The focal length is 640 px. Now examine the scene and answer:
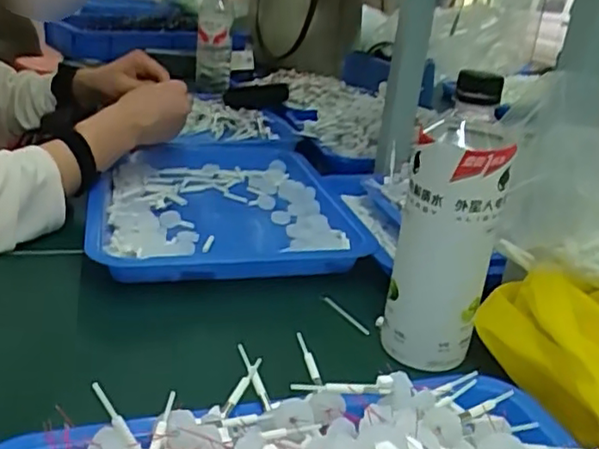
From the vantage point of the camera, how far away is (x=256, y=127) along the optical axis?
1.02m

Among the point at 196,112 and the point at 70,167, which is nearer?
the point at 70,167

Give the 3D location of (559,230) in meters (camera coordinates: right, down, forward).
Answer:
(0.198, 0.005, 0.485)

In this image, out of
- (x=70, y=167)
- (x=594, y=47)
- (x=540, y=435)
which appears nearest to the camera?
(x=540, y=435)

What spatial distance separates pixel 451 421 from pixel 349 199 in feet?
1.46

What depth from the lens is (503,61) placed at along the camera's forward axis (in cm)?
158.3

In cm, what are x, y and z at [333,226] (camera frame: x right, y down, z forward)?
(3.6, 0.2, 68.2)

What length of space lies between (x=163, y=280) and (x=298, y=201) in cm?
23.3

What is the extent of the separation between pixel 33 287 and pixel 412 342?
0.35m

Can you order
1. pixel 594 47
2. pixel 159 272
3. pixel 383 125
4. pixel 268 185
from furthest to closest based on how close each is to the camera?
1. pixel 383 125
2. pixel 268 185
3. pixel 159 272
4. pixel 594 47

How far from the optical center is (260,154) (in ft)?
2.80

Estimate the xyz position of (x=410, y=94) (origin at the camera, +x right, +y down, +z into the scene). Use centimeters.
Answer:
(14.6, -17.1, 83.6)

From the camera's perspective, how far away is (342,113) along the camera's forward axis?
938mm

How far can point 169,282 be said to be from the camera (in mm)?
552

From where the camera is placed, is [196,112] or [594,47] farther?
[196,112]

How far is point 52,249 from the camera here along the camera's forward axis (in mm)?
588

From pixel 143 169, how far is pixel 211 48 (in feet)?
1.60

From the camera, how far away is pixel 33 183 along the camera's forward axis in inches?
22.75

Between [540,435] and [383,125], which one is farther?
[383,125]

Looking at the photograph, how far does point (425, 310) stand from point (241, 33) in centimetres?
121.2

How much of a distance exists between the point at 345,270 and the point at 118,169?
0.34 metres

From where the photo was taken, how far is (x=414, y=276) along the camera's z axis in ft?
1.52

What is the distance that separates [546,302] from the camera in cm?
44.6
